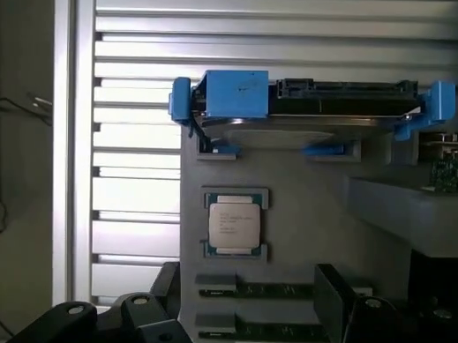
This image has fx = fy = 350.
Q: Which is the more faraway one, the blue bracket at pixel (232,94) or the spot at (55,68)? Answer in a sentence.
A: The farther one is the spot at (55,68).
Q: Work out how far the blue bracket at pixel (232,94) is from the spot at (285,72). Tell me briefly.
A: Around 17.5cm.
Q: What's the distance from my viewpoint to the cpu at pixel (235,225)? Answer in a sentence.
A: It's 28.8cm away.
Q: The spot at (166,59) is less than 20cm from camera, true?
A: no
